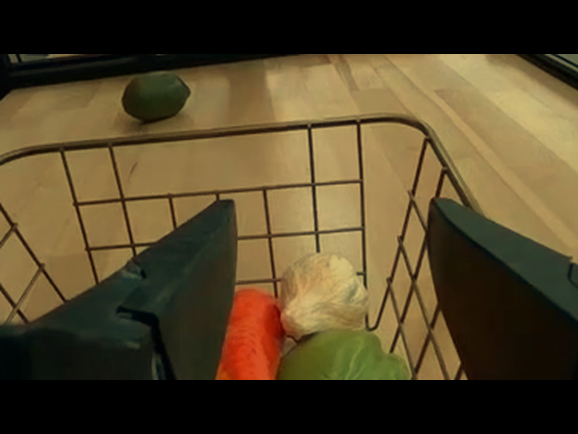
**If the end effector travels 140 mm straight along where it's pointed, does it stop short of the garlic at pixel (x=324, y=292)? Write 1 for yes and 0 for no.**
0

